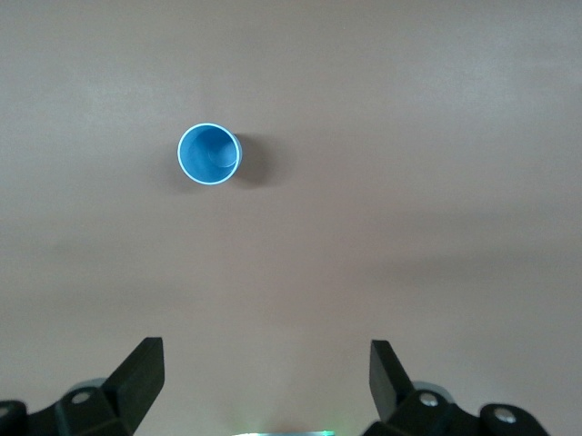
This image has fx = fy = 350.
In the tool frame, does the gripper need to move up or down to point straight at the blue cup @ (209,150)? up
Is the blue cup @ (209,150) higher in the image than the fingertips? yes
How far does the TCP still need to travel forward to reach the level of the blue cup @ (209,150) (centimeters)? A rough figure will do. about 41 centimeters
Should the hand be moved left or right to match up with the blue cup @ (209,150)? left
